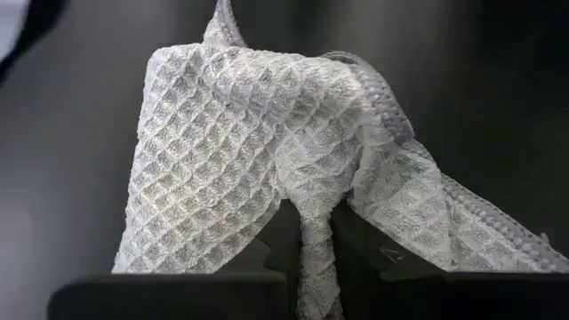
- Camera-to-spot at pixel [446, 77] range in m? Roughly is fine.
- Roughly 0.10 m from the viewpoint.
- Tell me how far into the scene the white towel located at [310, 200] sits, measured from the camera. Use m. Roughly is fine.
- Around 0.09 m.
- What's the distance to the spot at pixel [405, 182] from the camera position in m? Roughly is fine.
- 0.08 m or so.
